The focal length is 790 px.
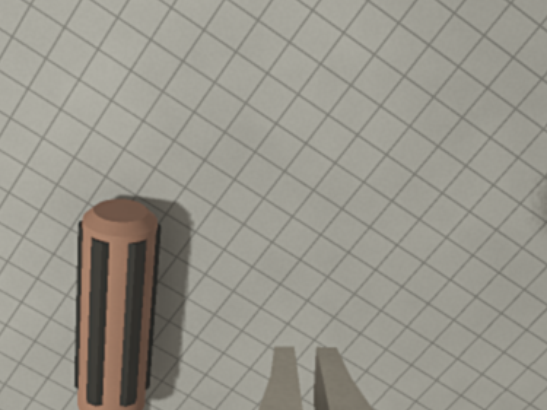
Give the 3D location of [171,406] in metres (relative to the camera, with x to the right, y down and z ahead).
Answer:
(-0.035, 0.069, 0.272)

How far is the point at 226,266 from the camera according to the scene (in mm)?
250

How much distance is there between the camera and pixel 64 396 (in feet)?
0.885

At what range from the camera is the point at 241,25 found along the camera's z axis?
8.60 inches

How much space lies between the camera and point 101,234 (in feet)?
0.722

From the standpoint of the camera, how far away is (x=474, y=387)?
0.270 m

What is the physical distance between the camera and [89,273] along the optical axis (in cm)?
22.7

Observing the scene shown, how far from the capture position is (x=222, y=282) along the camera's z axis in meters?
0.252

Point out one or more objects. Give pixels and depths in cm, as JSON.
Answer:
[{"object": "screwdriver", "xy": [114, 323], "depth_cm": 23.2}]

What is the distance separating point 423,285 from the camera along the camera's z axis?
0.832 ft
